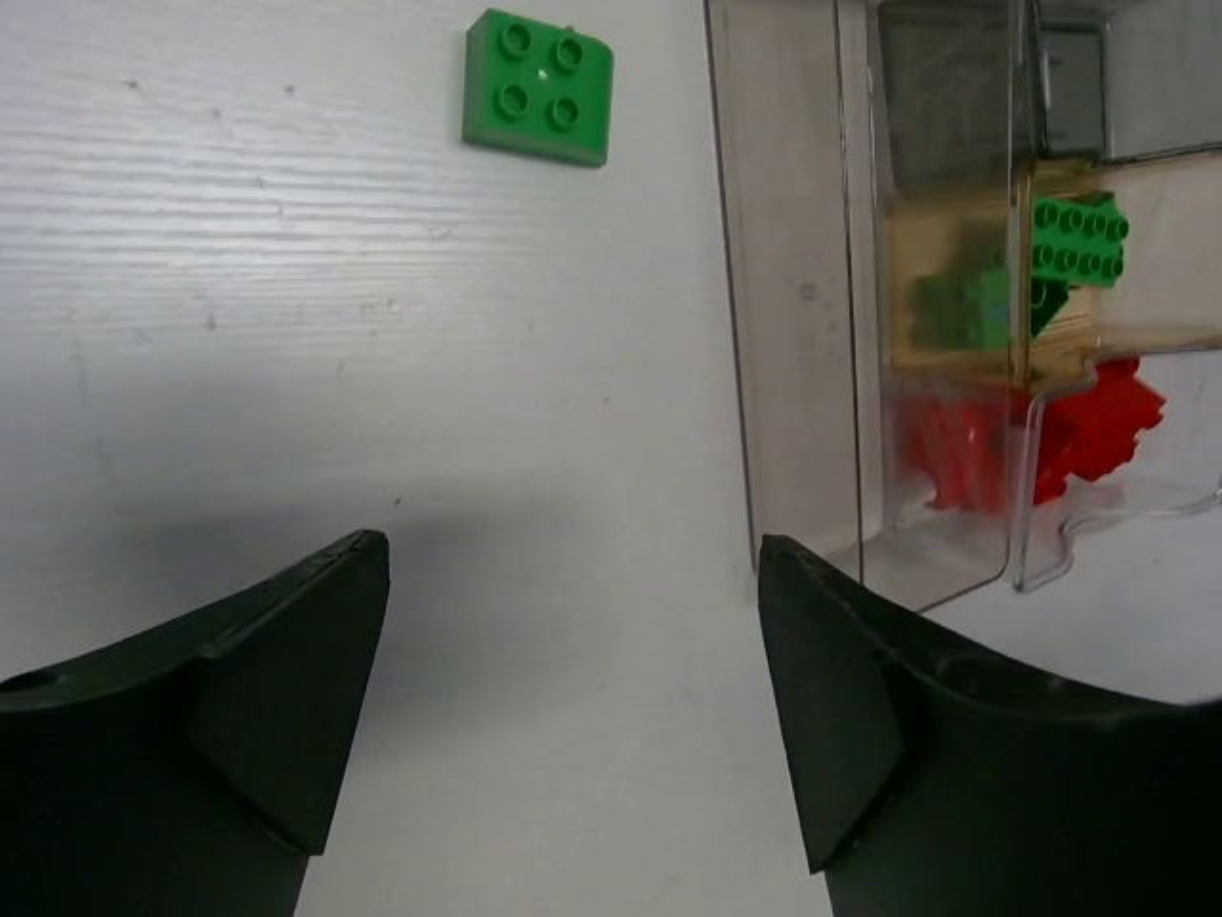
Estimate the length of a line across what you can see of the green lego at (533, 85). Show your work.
True span ~ 4.3 cm
Opposite edges: (466, 73), (610, 100)
Span in pixels = sqrt((610 - 466)**2 + (100 - 73)**2) = 147 px
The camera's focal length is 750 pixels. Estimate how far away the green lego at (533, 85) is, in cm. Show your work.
Distance from the camera = focal length * true span / span in pixels = 750 * 4.3 / 147 = 21.9 cm
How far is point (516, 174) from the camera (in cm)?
23.4
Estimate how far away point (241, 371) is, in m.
0.21
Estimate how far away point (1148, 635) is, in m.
0.47
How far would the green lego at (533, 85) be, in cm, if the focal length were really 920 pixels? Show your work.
Distance from the camera = focal length * true span / span in pixels = 920 * 4.3 / 147 = 26.9 cm
